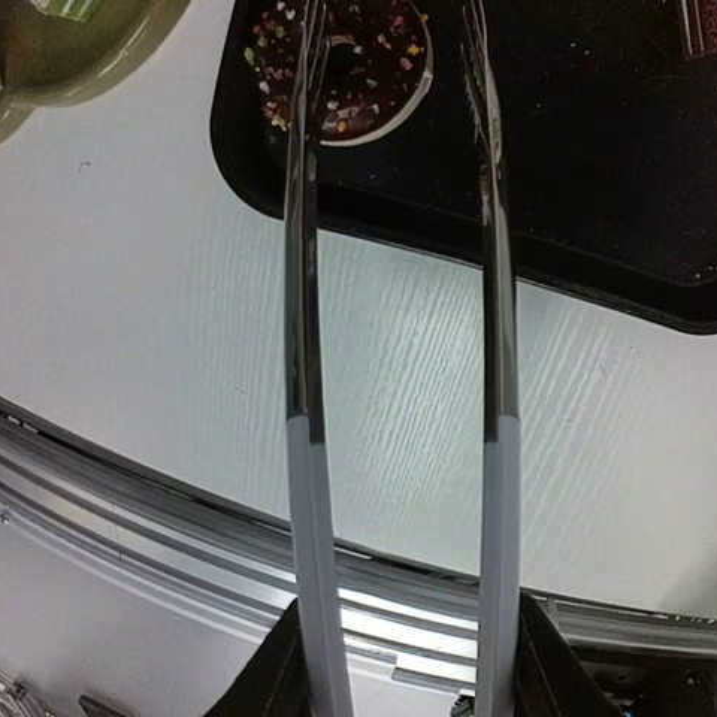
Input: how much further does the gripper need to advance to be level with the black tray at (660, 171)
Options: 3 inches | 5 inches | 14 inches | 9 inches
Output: 5 inches
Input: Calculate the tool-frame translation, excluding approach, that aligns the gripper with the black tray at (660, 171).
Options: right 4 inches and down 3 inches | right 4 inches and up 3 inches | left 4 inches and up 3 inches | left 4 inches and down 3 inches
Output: right 4 inches and up 3 inches
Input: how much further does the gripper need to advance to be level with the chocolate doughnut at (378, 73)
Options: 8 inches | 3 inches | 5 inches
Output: 5 inches
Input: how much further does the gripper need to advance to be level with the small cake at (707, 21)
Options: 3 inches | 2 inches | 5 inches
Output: 5 inches
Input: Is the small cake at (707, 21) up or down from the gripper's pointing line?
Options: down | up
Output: up
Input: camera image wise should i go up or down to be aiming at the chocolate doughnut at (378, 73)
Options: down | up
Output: up
